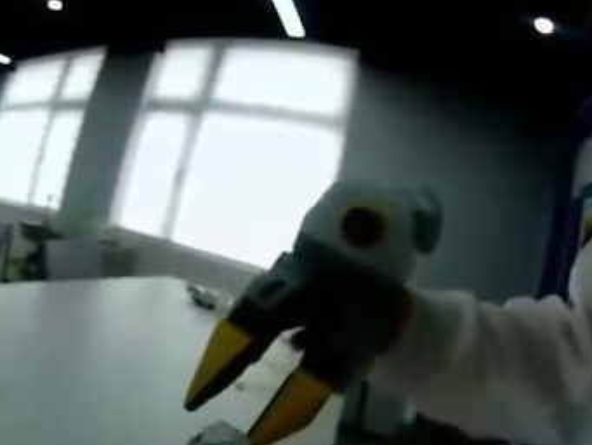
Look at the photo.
How far from the camera would you say the spot at pixel [39, 94] is?
A) 19.7 ft
B) 9.7 ft
-> B) 9.7 ft
Could you check which is nearer to the camera, the spot at pixel [250, 195] or the spot at pixel [361, 343]?
A) the spot at pixel [361, 343]
B) the spot at pixel [250, 195]
-> A) the spot at pixel [361, 343]
Tell me how far into the scene the spot at pixel [450, 385] sits, measured from the camera.
A) 1.4 ft
B) 2.3 ft
C) 0.9 ft
D) 0.6 ft
-> C) 0.9 ft
Give the 3D distance separating the spot at pixel [39, 183] and the spot at pixel [361, 343].
A) 24.4 ft
B) 11.9 ft
-> B) 11.9 ft
Need to know how much deeper the spot at pixel [39, 183] is than the spot at pixel [499, 339].
A) 8.5 ft
B) 13.9 ft
-> A) 8.5 ft
How far into the scene is the spot at pixel [186, 159], counting from the camera?
A) 5.0 ft
B) 8.8 ft
-> B) 8.8 ft
